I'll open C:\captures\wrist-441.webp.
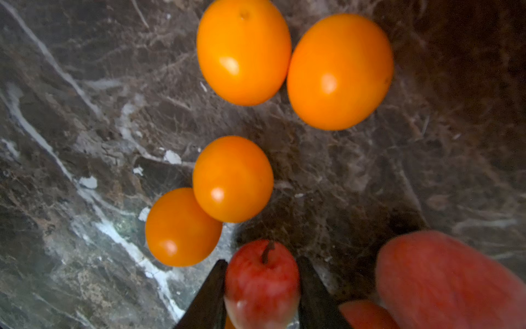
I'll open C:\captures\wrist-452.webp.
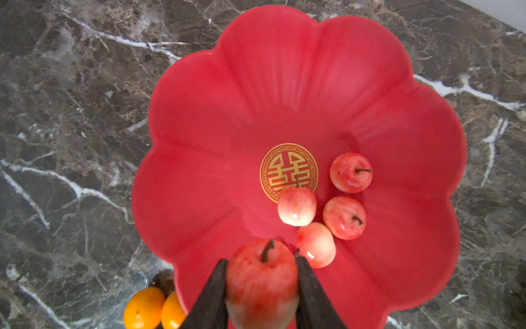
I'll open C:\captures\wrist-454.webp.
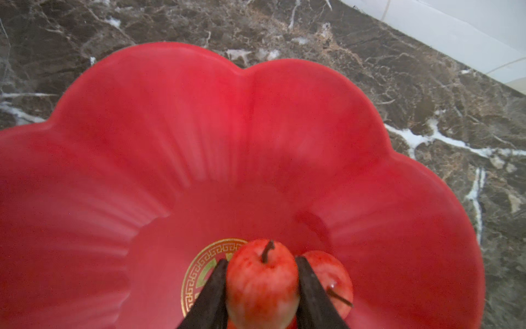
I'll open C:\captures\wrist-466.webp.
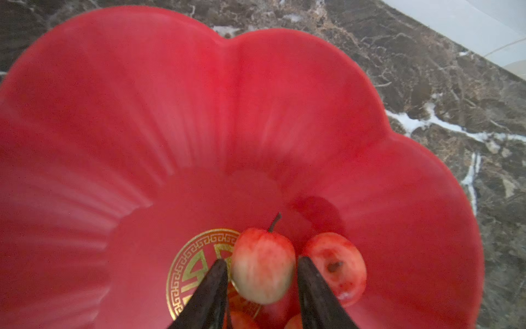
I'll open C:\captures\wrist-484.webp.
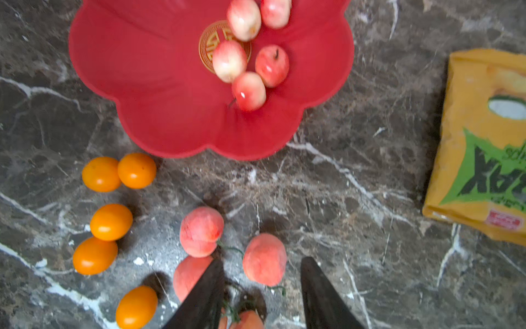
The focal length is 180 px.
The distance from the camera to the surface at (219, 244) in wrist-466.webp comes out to 11.6 centimeters.
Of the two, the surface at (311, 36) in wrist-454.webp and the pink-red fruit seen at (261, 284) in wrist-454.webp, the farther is the surface at (311, 36) in wrist-454.webp.
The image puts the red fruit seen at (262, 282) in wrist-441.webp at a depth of 7.3 centimeters.
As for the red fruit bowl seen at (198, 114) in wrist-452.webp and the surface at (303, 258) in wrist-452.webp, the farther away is the red fruit bowl seen at (198, 114) in wrist-452.webp.
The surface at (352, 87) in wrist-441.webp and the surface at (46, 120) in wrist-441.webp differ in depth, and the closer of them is the surface at (352, 87) in wrist-441.webp.
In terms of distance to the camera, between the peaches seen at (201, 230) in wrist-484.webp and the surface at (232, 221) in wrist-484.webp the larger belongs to the surface at (232, 221) in wrist-484.webp.
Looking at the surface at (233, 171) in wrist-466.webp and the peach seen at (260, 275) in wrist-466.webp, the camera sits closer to the peach seen at (260, 275) in wrist-466.webp.
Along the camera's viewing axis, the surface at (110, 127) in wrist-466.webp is 9.0 centimeters out.
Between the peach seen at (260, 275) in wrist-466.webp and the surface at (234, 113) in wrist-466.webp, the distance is 7.8 centimeters.
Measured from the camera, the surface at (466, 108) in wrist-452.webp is 19.2 centimeters away.
